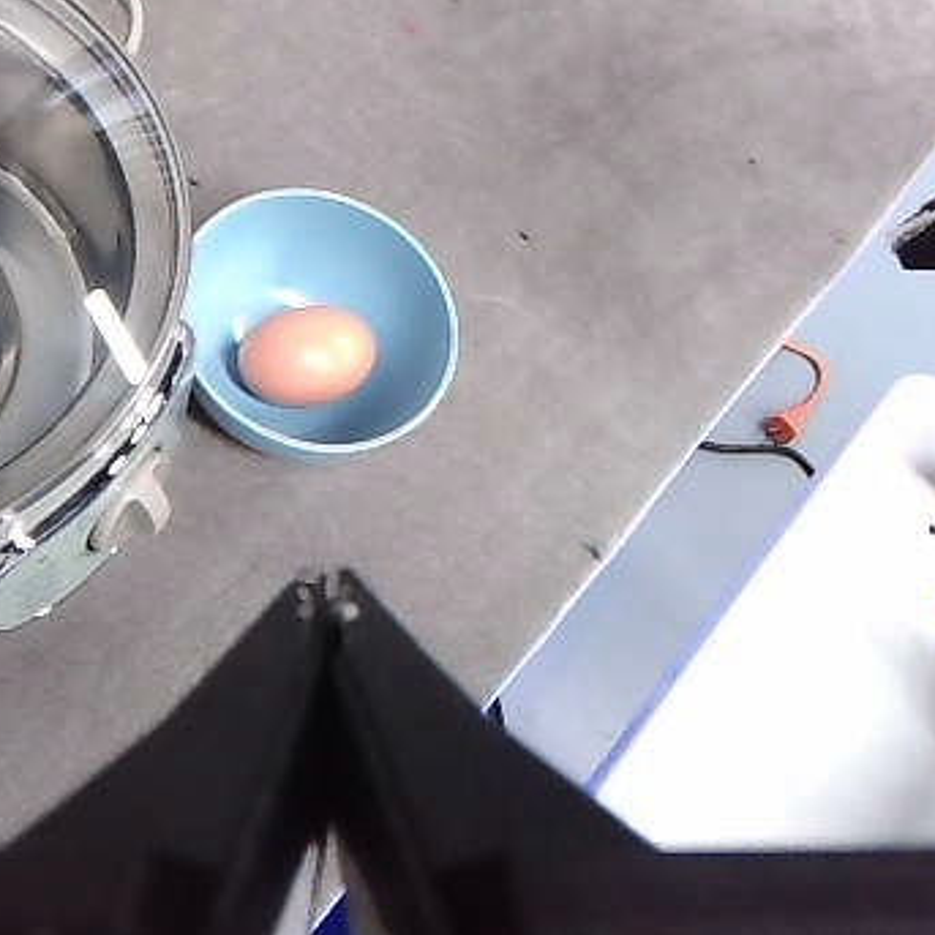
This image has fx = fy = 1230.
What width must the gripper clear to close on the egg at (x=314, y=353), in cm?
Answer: approximately 5.7 centimeters
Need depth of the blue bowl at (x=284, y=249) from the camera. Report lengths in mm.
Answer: approximately 522 millimeters
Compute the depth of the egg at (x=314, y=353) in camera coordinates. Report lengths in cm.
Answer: approximately 49.9 centimeters
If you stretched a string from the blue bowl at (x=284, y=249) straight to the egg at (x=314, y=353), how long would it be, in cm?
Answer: approximately 5.1 centimeters
